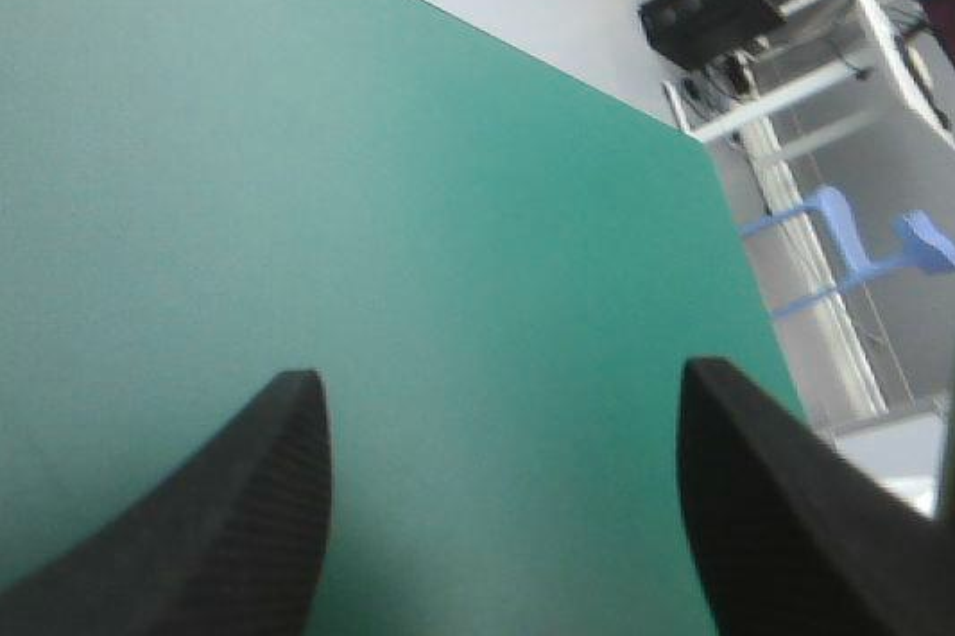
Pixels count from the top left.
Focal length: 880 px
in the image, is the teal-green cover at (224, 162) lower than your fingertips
No.
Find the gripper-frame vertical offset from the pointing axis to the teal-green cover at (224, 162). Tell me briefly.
Move the gripper 5.4 cm down.
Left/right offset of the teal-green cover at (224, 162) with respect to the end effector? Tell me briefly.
It comes to 11.9 cm to the left.
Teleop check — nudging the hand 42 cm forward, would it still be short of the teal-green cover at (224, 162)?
No.
